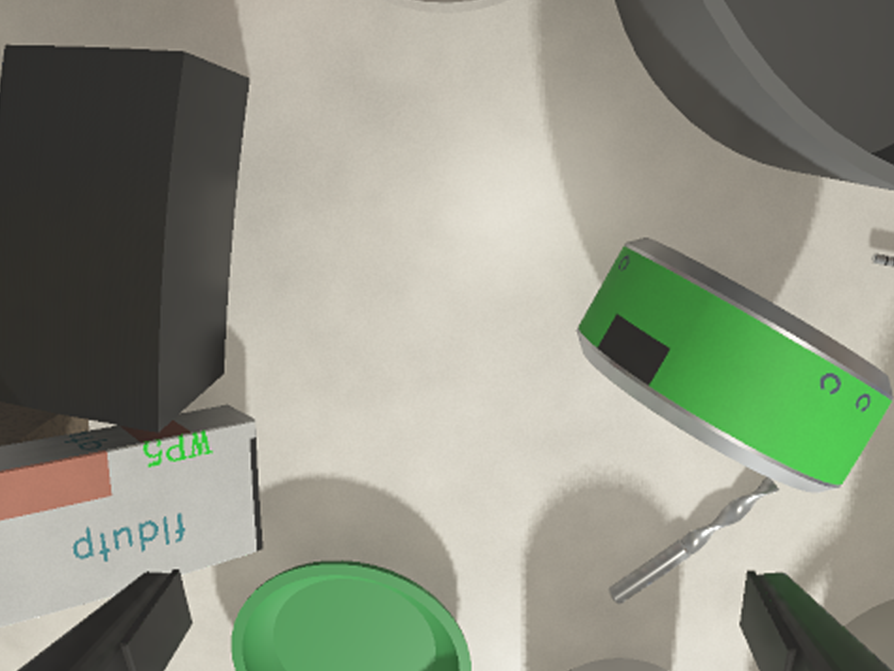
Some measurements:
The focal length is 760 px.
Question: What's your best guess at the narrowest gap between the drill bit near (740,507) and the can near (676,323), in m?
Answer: 0.03

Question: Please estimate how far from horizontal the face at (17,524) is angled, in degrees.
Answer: 46

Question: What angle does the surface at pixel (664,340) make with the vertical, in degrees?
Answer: 44

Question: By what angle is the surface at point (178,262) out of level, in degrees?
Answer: 90

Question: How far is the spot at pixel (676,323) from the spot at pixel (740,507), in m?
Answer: 0.11

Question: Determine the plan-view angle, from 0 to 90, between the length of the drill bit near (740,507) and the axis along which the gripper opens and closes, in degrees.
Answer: 35

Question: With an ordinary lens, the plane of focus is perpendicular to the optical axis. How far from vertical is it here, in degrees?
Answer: 78

